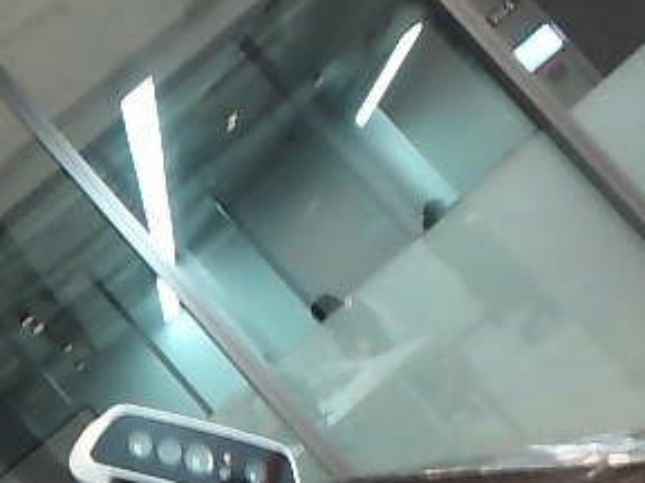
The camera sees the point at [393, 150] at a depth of 3.36 meters.
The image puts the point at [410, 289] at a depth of 2.95 meters.
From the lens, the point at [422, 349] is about 2.92 meters away.
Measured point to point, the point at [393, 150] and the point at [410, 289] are 0.60 meters apart.
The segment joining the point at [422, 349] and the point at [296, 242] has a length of 0.59 meters.
